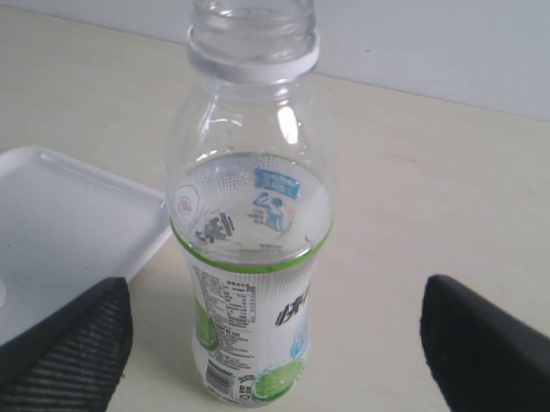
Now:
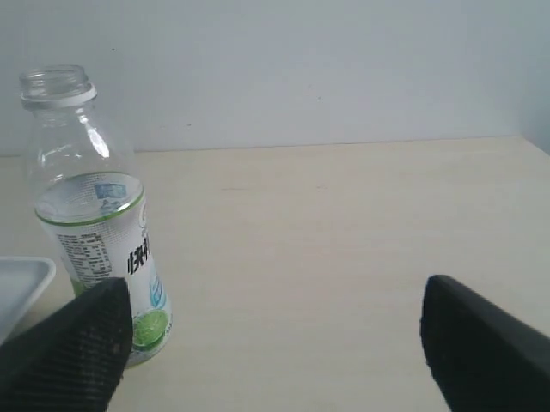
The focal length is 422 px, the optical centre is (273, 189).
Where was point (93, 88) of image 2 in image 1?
[317, 46]
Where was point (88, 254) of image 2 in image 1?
[229, 299]
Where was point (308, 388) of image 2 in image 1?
out of view
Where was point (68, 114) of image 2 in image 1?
[260, 91]
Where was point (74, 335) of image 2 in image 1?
on the gripper
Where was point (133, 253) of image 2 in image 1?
[290, 305]
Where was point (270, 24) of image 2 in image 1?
out of view
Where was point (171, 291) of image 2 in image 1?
[306, 301]
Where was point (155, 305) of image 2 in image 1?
[294, 356]
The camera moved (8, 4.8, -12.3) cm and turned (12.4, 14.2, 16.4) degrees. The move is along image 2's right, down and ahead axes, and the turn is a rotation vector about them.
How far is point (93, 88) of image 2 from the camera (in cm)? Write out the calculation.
Match in image 1: (317, 46)
Lens distortion: small
Corrected for the turn = (317, 46) rotated by (-12.4, -14.2, -16.4) degrees = (185, 149)
Shift in x = 185 - 93 = 92 px
Pixels from centre = 185 - 273 = -88 px
Depth = (focal length × move right - pixels from centre × move ahead) / shift = (422 × 8 - (-88) × (-12.3)) / 92 = (3376 - 1082.4) / 92 = 2293.6 / 92 = 24.9 cm
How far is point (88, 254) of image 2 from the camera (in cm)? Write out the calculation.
Match in image 1: (229, 299)
Lens distortion: small
Corrected for the turn = (229, 299) rotated by (-12.4, -14.2, -16.4) degrees = (163, 438)
Shift in y = 438 - 254 = 184 px
Pixels from centre = 438 - 189 = 249 px
Depth = (focal length × move down - pixels from centre × move ahead) / shift = (422 × 4.8 - 249 × (-12.3)) / 184 = (2025.6 - (-3062.7)) / 184 = 5088.3 / 184 = 27.7 cm
